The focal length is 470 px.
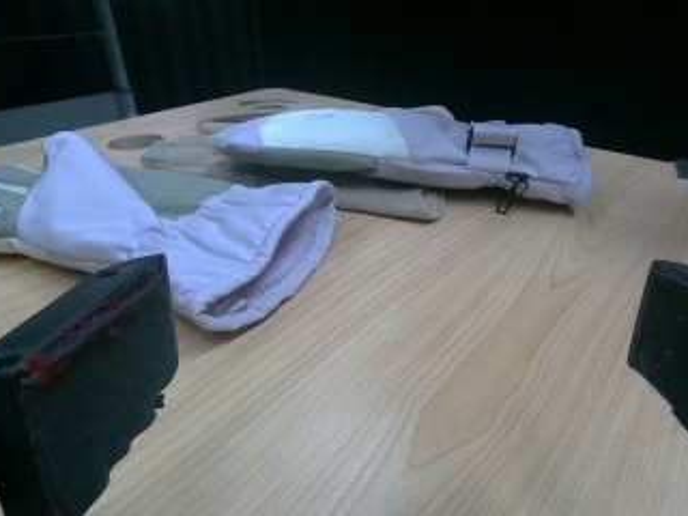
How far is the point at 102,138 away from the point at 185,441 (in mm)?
386

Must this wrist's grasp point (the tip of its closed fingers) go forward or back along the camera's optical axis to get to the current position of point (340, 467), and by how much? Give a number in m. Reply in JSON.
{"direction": "forward", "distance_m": 0.034}

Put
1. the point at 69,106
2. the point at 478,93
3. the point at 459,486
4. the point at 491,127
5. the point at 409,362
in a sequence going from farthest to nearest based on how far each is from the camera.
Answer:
1. the point at 69,106
2. the point at 478,93
3. the point at 491,127
4. the point at 409,362
5. the point at 459,486

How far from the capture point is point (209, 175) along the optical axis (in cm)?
35.4

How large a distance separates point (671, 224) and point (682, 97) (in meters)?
0.221

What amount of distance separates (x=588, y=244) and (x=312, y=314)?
6.68 inches

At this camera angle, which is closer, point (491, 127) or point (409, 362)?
point (409, 362)

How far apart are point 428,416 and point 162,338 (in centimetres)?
10.9

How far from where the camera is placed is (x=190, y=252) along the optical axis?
21.2cm

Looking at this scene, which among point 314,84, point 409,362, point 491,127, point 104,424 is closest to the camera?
point 104,424

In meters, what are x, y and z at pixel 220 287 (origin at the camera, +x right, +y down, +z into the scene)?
(-0.050, 0.012, 0.188)

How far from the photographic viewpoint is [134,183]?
0.280m

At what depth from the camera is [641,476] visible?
5.55 inches

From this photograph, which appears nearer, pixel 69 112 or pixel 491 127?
pixel 491 127

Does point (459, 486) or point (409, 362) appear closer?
point (459, 486)

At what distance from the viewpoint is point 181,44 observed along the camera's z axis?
55.04 inches

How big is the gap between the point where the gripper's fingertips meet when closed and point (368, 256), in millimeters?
144

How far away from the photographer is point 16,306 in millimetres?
220

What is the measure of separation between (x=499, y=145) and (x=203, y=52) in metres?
1.344

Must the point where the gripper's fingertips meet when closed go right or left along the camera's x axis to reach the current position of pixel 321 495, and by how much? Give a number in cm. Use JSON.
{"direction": "left", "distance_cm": 2.1}

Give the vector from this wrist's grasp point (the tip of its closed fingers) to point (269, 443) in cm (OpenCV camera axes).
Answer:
(-3.8, 5.5, 4.1)

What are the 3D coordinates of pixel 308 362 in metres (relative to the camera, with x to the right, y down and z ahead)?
(-0.014, 0.042, 0.187)

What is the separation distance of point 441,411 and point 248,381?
0.239 feet

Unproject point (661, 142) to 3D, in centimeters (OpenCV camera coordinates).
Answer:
(31.3, -11.4, 44.7)

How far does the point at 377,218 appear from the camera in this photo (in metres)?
0.295

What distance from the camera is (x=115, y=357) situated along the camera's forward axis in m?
0.070

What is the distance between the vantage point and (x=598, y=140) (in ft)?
1.602
